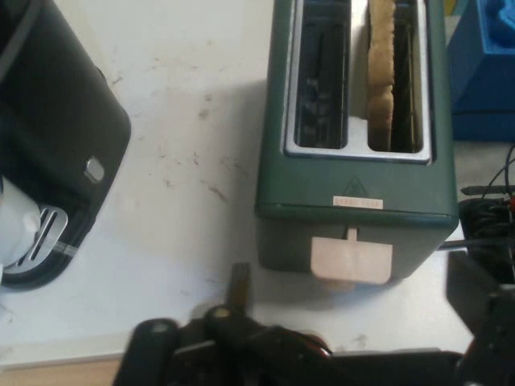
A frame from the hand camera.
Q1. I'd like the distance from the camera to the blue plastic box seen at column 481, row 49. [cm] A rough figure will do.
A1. 82

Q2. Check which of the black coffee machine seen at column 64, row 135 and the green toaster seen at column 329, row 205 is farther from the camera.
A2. black coffee machine

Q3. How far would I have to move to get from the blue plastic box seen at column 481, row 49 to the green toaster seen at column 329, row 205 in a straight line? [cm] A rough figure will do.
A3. 67

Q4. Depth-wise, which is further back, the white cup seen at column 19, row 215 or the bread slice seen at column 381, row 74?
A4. white cup

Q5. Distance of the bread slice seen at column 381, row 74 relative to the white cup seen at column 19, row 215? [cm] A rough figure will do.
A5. 31

